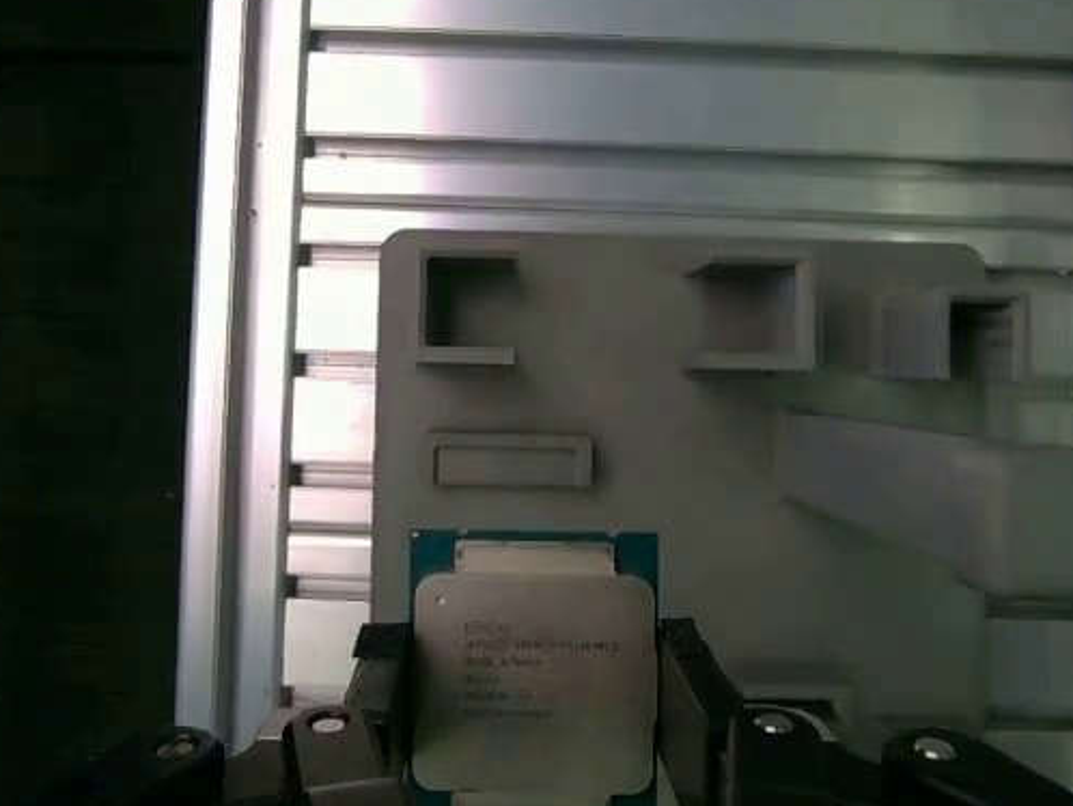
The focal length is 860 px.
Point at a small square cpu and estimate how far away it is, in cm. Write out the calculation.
Position in the image: (535, 626)
Opposite edges: (416, 677), (656, 677)
Apparent size = 656 - 416 = 240 px
Actual size ≈ 4.2 cm
Distance from the camera = focal length × actual size / apparent size = 860 × 4.2 / 240 = 15.1 cm
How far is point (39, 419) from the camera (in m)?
1.149
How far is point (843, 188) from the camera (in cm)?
31.5
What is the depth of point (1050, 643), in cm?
30.8
